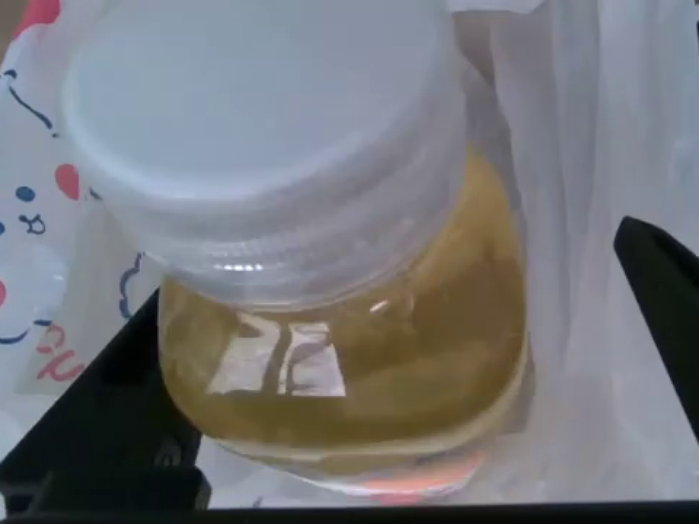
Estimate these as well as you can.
closest to lens, the spot at [123, 309] or the spot at [593, 182] - the spot at [593, 182]
more remote of the spot at [565, 45] and the spot at [25, 307] - the spot at [565, 45]
the spot at [510, 122] distance to camera - 25.3 cm
measured distance the spot at [510, 122] to the spot at [565, 45] - 6.4 cm
depth reading for the spot at [37, 226] - 15.3 cm
